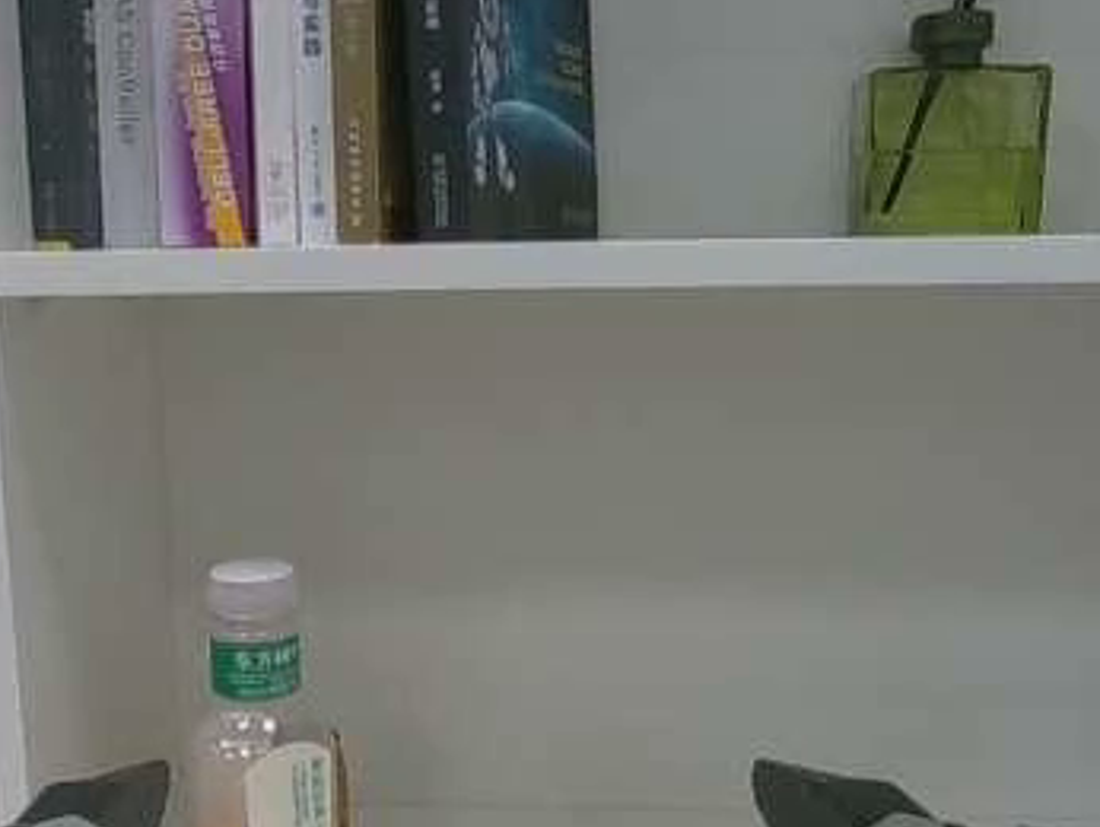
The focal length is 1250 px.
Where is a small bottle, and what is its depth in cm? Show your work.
Location: (961, 176)
Endpoints: (859, 122), (1047, 122)
Size in pixels = 1047 - 859 = 188 px
Actual size ≈ 9.4 cm
Distance = focal length · actual size / size in pixels = 1250 · 9.4 / 188 = 62.5 cm
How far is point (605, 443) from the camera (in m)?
0.739
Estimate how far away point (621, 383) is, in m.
0.732
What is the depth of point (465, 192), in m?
0.538
